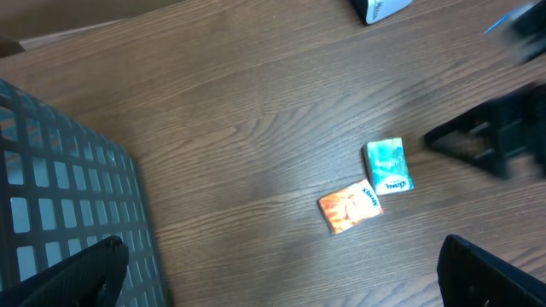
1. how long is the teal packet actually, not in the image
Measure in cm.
7.4 centimeters
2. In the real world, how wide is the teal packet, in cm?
5.1 centimeters
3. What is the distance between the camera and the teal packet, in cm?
37.6 centimeters
